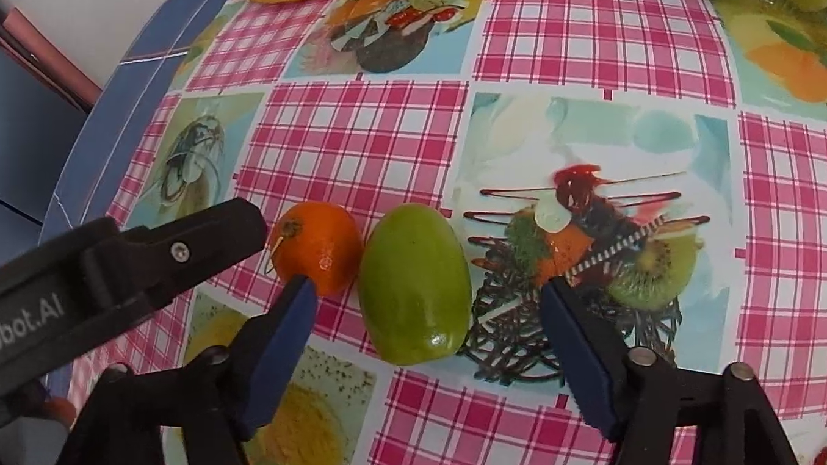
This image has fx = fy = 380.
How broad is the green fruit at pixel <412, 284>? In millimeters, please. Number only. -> 36
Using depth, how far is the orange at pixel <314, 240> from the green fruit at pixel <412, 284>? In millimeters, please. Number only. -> 40
